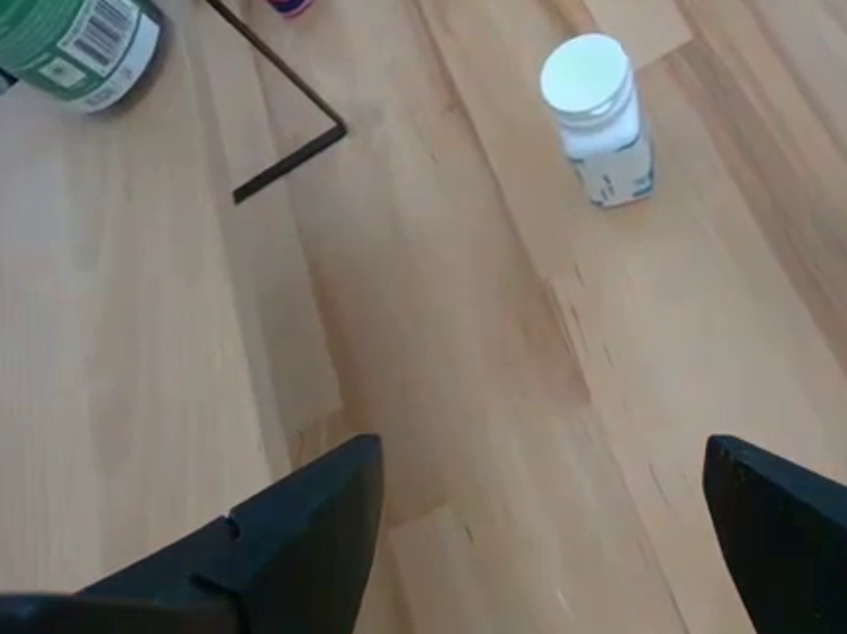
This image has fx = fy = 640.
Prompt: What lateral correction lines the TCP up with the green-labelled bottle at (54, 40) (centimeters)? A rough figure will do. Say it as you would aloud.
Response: Left by nineteen centimetres.

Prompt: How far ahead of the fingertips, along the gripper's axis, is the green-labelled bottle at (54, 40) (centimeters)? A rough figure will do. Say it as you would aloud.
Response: Nineteen centimetres.

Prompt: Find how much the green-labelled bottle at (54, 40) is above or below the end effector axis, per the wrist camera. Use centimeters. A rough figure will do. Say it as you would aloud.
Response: Up by eight centimetres.

